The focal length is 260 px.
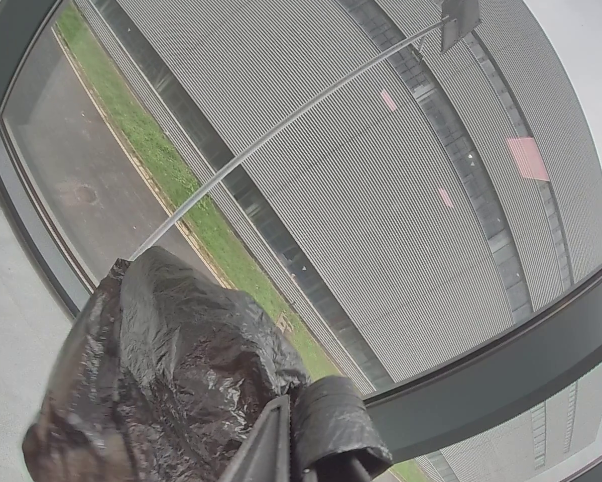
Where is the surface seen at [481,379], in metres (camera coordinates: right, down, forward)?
(0.404, 0.295, 0.460)

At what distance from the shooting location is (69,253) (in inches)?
23.21

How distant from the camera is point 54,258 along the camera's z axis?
54.7 cm

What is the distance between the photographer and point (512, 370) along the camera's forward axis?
427 mm

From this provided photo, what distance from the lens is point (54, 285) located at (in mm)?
540

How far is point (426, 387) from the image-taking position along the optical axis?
53.1cm

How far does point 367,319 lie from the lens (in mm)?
958

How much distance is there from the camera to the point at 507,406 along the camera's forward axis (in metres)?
0.37

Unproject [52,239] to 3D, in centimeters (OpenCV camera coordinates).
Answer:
(-71.0, -2.1, 56.4)

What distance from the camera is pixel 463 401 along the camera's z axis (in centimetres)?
44.4

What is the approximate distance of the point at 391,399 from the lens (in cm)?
55.8
